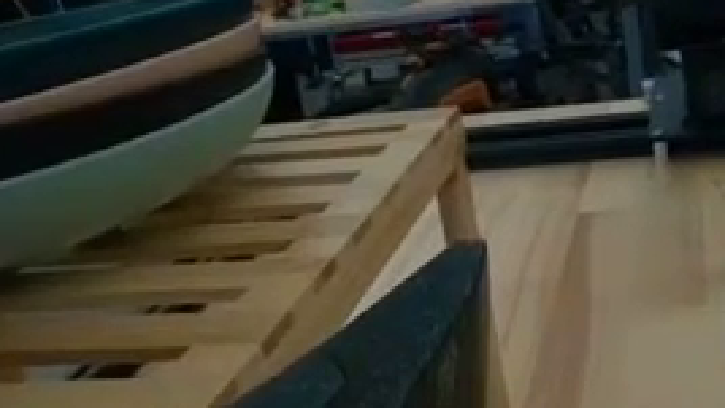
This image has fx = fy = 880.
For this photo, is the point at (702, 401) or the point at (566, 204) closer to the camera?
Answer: The point at (702, 401).
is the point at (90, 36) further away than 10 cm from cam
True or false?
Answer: True.
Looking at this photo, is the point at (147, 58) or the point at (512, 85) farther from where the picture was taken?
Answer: The point at (512, 85).
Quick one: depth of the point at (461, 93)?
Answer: ~269.7 cm.
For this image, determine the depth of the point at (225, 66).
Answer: ~26.7 cm.
